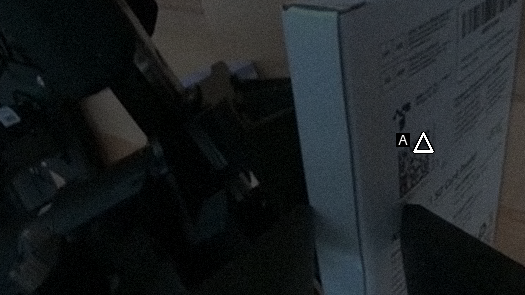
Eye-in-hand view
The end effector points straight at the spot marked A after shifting 14 millimeters right and 19 millimeters up.
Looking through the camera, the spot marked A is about 109 millimeters away.
